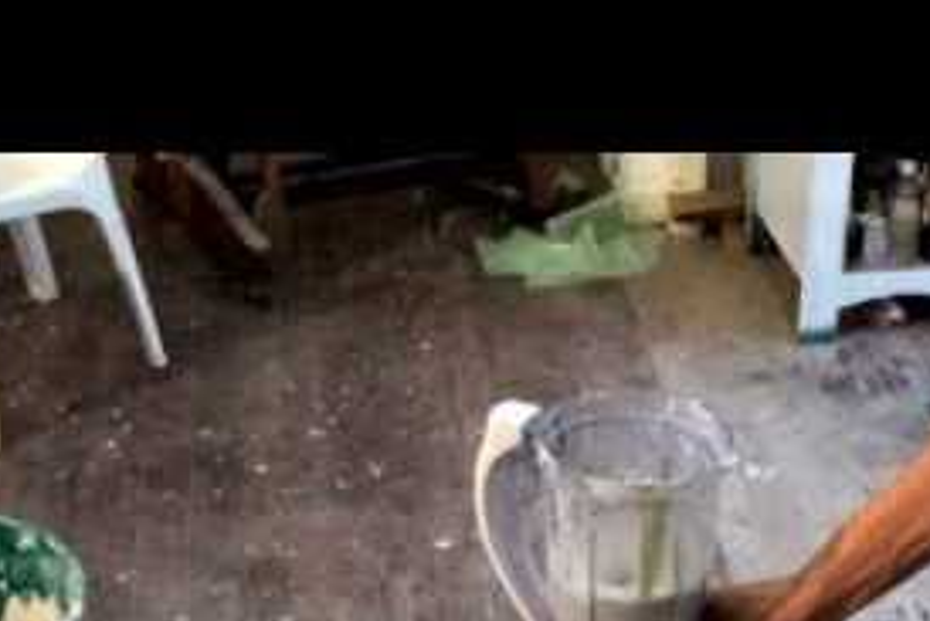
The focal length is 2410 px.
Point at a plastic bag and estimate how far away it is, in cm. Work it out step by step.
Pixel: (575, 249)
Opposite edges: (480, 259), (660, 235)
Span in the image = √((660 − 480)² + (259 − 235)²) = 182 px
True span ≈ 29.6 cm
Distance = focal length × true span / span in the image = 2410 × 29.6 / 182 = 392.0 cm
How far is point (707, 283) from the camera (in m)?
3.877
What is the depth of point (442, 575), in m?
3.034
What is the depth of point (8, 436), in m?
3.292
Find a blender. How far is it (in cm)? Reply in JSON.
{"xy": [612, 605], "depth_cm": 157.3}
